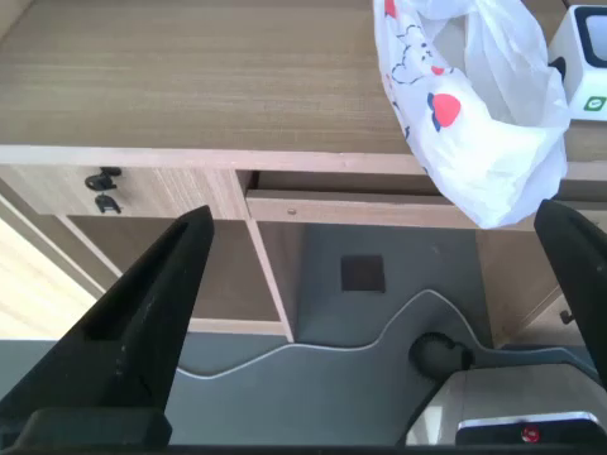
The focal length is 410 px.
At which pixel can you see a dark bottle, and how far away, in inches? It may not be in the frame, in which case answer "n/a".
n/a
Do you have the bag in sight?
Yes
